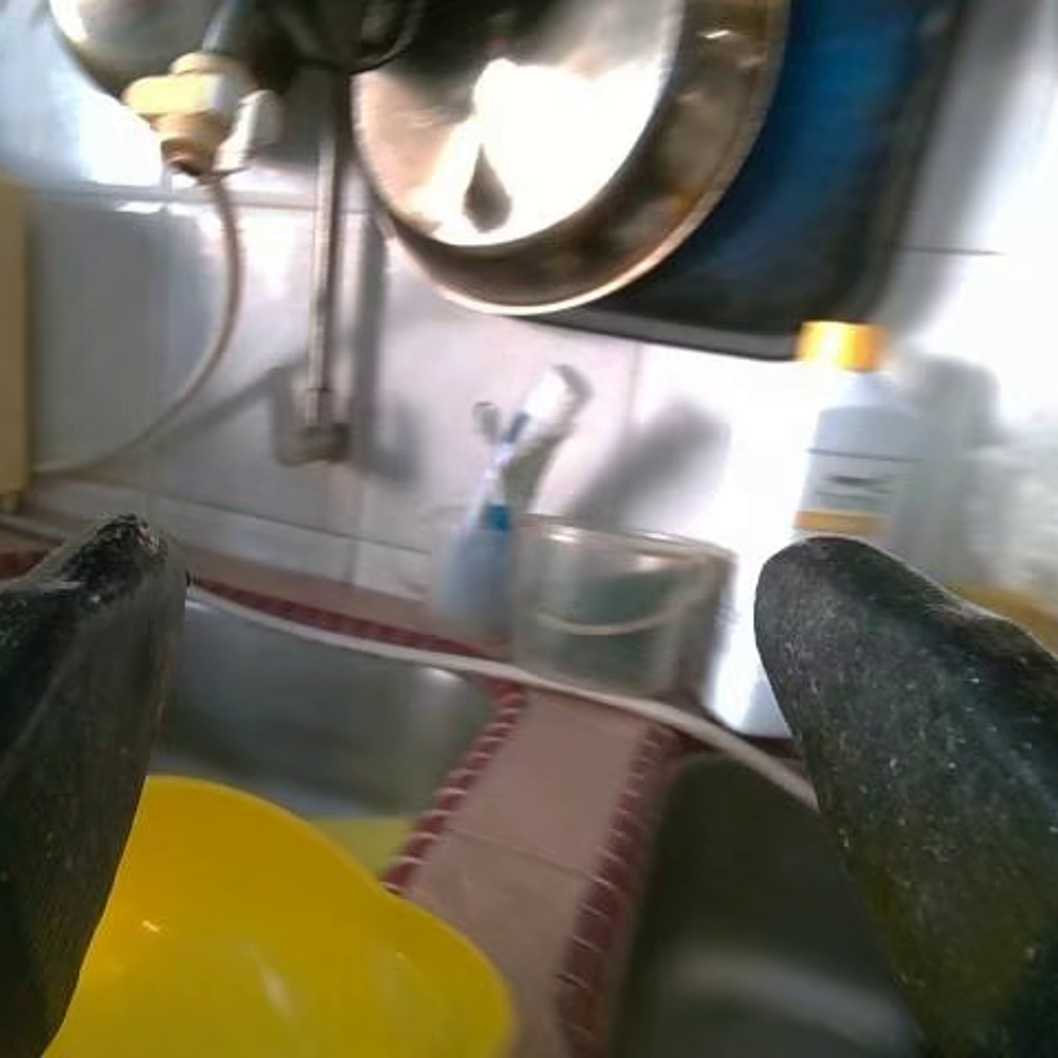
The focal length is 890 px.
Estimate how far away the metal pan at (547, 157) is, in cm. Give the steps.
Actual span ≈ 22.8 cm
Edge pixels: (362, 157), (743, 157)
Span in pixels = 743 - 362 = 381 px
Depth = focal length * actual span / span in pixels = 890 * 22.8 / 381 = 53.3 cm
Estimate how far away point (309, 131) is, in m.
0.623
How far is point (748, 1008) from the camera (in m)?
0.489
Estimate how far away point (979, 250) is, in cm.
49.0
